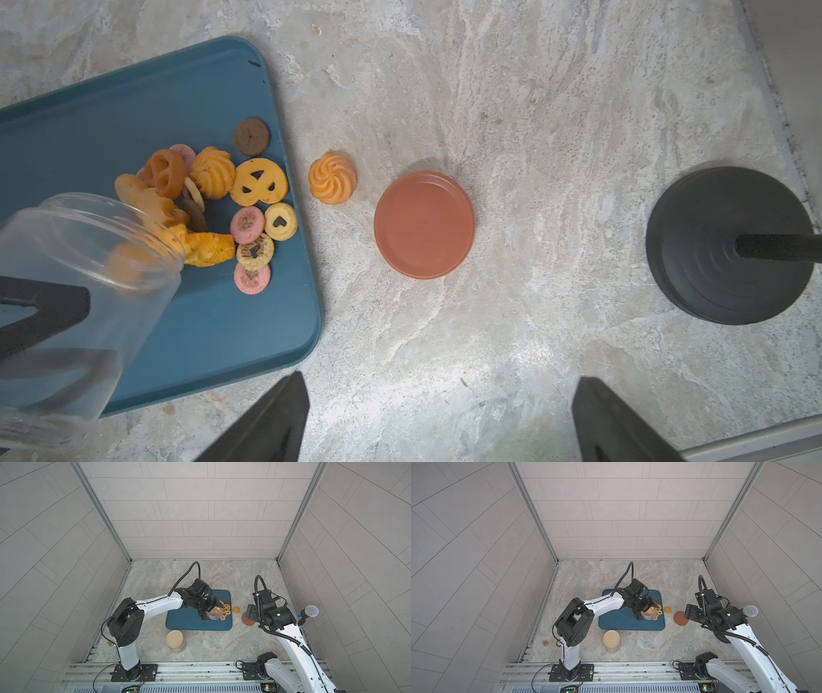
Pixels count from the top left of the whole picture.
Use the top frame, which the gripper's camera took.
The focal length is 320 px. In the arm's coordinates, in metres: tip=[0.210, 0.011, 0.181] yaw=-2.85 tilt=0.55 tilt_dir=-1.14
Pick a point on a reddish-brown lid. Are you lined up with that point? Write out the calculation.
Reddish-brown lid: at (425, 224)
Spot straight below the gripper: (457, 292)
Error right in the picture ≈ -0.025 m
Error up in the picture ≈ 0.052 m
Picture right, in the arm's axes = (cos(yaw), sin(yaw)) = (cos(-2.85), sin(-2.85)) = (-0.958, -0.287)
Picture up, in the arm's axes = (-sin(yaw), cos(yaw)) = (0.287, -0.958)
Move = error right * picture right + error up * picture up = -0.025 * (-0.958, -0.287) + 0.052 * (0.287, -0.958) = (0.039, -0.043) m
Target = tip + move = (0.210, 0.011) + (0.039, -0.043) = (0.249, -0.032) m
Distance to move = sqrt(0.039^2 + (-0.043)^2) = 0.058 m
Lined up (within 0.02 m)? 0.058 >= 0.02, so no
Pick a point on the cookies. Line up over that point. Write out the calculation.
Cookies: at (235, 198)
Spot straight below the gripper: (457, 292)
Error right in the picture ≈ -0.186 m
Error up in the picture ≈ 0.073 m
Picture right, in the arm's axes = (cos(yaw), sin(yaw)) = (cos(-2.85), sin(-2.85)) = (-0.958, -0.287)
Picture up, in the arm's axes = (-sin(yaw), cos(yaw)) = (0.287, -0.958)
Move = error right * picture right + error up * picture up = -0.186 * (-0.958, -0.287) + 0.073 * (0.287, -0.958) = (0.199, -0.017) m
Target = tip + move = (0.210, 0.011) + (0.199, -0.017) = (0.409, -0.006) m
Distance to move = sqrt(0.199^2 + (-0.017)^2) = 0.200 m
Already lined up (within 0.02 m)? 0.200 >= 0.02, so no
